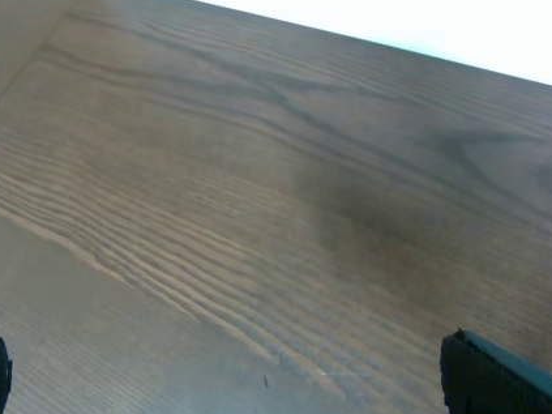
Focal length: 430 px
As for the point at 35,128 and the point at 501,395, the farther away is the point at 35,128.
The distance between the lens and the point at 446,363 is 3.8 inches.
From the point at 366,203 to the point at 35,128 it is 15.4 inches.
The vector from the point at 501,395 to the point at 446,363 has a length of 0.7 inches.
